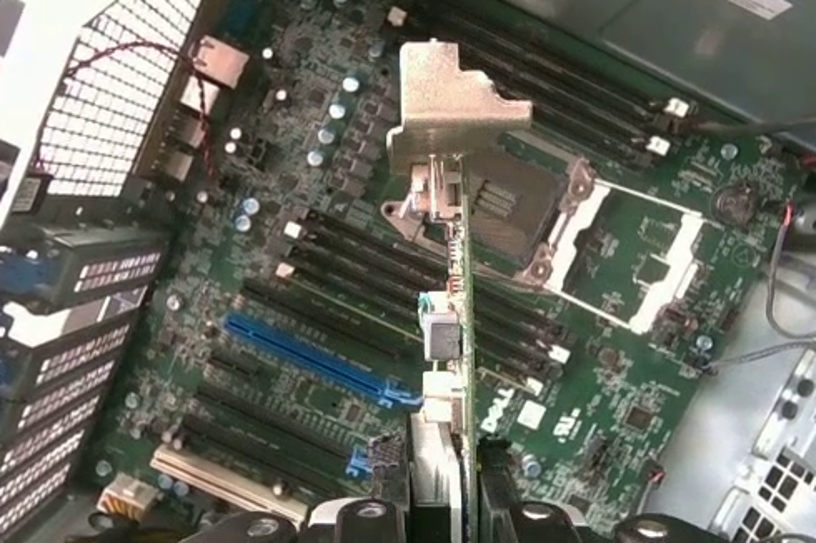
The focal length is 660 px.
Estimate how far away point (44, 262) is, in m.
0.232
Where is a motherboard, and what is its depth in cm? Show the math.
Position in the image: (625, 230)
Opposite edges: (179, 185), (688, 400)
Span in pixels = √((688 − 179)² + (400 − 185)²) = 553 px
Physical span ≈ 29.1 cm
Distance = focal length × physical span ÷ span in pixels = 660 × 29.1 ÷ 553 = 34.7 cm
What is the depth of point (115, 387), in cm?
35.1
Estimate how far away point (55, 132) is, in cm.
22.8
